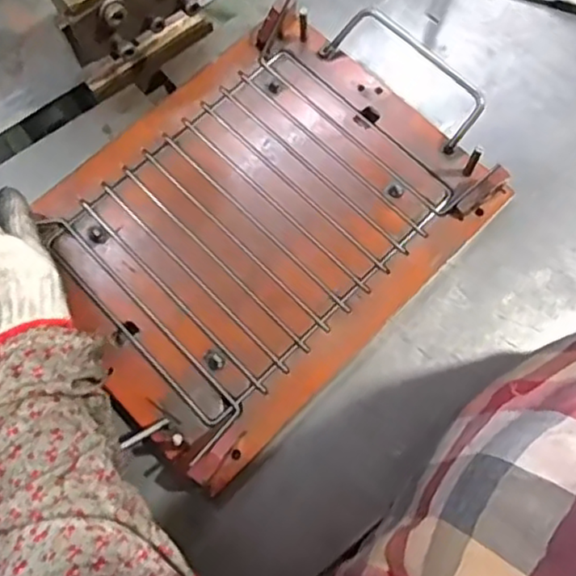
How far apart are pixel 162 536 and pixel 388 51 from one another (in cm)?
40.9

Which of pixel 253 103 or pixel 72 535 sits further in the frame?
pixel 253 103

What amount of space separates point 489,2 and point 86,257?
1.301ft

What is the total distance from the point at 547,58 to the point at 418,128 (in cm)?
13.4

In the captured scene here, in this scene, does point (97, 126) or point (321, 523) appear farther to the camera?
point (97, 126)

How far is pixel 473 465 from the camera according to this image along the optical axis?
24.9cm

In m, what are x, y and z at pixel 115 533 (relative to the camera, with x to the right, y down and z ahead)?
(-0.080, 0.113, 0.303)

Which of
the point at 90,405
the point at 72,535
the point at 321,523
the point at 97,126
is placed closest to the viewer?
the point at 72,535

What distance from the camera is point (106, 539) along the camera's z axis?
29.9cm

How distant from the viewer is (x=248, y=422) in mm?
434

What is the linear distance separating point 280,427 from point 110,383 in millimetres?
120

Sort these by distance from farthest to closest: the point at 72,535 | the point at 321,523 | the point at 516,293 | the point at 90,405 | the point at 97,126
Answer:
the point at 97,126
the point at 516,293
the point at 321,523
the point at 90,405
the point at 72,535

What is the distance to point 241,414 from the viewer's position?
435 mm

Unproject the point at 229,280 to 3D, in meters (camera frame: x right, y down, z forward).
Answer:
(-0.042, -0.005, 0.465)

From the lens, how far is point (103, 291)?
0.464m

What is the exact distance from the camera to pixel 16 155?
51.6 centimetres

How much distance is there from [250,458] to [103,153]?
260 mm

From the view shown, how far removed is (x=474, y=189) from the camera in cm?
46.0

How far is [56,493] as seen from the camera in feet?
1.020

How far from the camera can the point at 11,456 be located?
1.072ft

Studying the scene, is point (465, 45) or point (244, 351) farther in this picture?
point (465, 45)

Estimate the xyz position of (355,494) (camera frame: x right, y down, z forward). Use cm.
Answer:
(4.4, 13.5, 42.9)

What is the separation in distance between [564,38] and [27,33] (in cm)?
45.4
